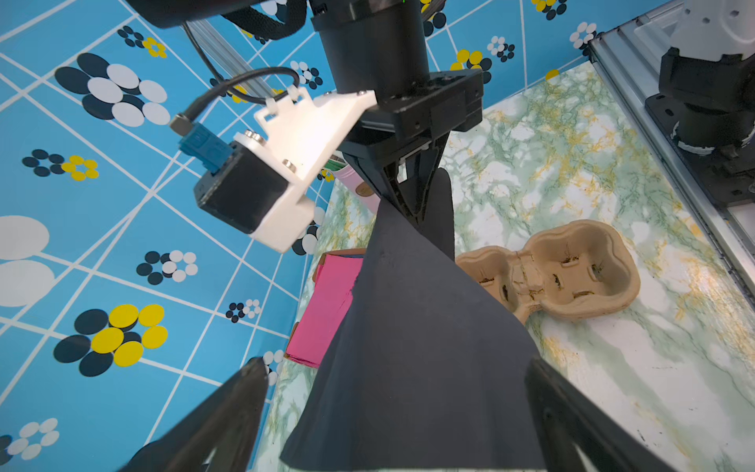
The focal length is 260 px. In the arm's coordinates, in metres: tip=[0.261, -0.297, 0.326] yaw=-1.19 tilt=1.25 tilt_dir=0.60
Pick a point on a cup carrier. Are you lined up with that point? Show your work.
Cup carrier: at (572, 269)
Where the gripper would land if it went straight down: (546, 435)
Gap right in the picture ≈ 0.092 m
Gap up in the picture ≈ 0.157 m
Picture right, in the arm's axes = (cos(yaw), sin(yaw)) = (cos(-1.19), sin(-1.19)) = (0.372, -0.928)
Picture up, in the arm's axes = (-sin(yaw), cos(yaw)) = (0.928, 0.372)
Move = gap right · picture right + gap up · picture up = 0.092 · (0.372, -0.928) + 0.157 · (0.928, 0.372) = (0.180, -0.027) m
Target = tip + move = (0.261, -0.297) + (0.180, -0.027) = (0.441, -0.324) m
Length of the move = √(0.180² + (-0.027)²) = 0.182 m
Lined up (within 0.02 m)? 0.182 ≥ 0.02, so no
